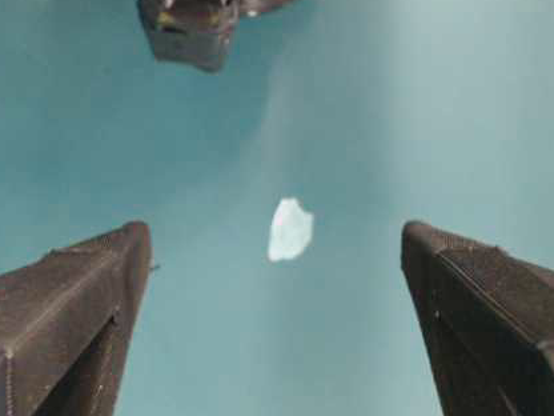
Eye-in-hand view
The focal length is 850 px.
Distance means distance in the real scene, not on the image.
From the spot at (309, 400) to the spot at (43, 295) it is 6 inches.
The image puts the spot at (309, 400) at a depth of 10 inches.
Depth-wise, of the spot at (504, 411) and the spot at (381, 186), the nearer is the spot at (504, 411).
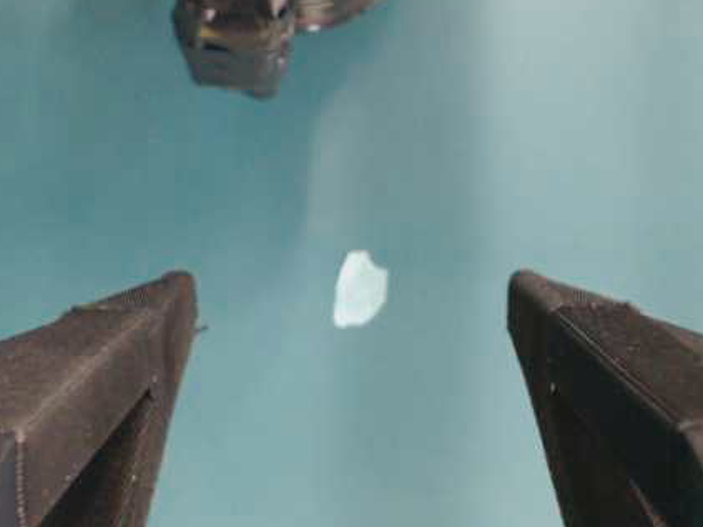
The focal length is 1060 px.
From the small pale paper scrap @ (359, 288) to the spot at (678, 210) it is 3 inches.
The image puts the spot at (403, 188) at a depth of 10 inches.
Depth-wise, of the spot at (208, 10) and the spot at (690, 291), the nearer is the spot at (208, 10).
